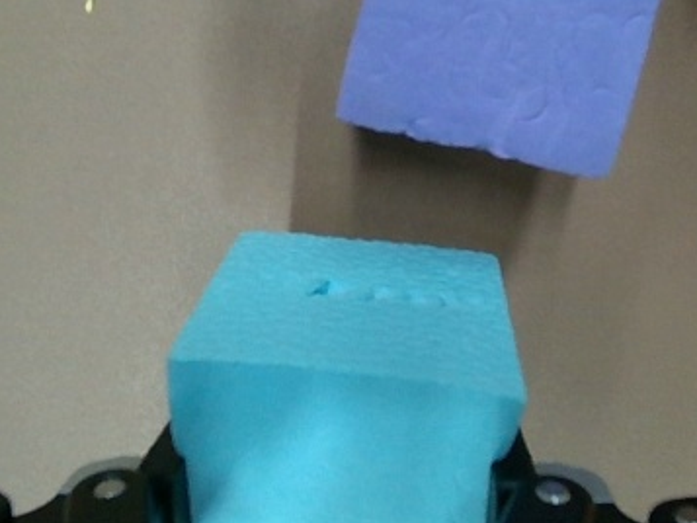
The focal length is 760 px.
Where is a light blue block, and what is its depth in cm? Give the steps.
Position in the image: (348, 387)
Opposite edges: (172, 427), (516, 427)
Size in the image = 516 − 172 = 344 px
Physical size ≈ 5.6 cm
Distance = focal length × physical size / size in the image = 760 × 5.6 / 344 = 12.4 cm
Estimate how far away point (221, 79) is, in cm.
20.5
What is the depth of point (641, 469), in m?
0.236
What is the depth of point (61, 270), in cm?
21.5
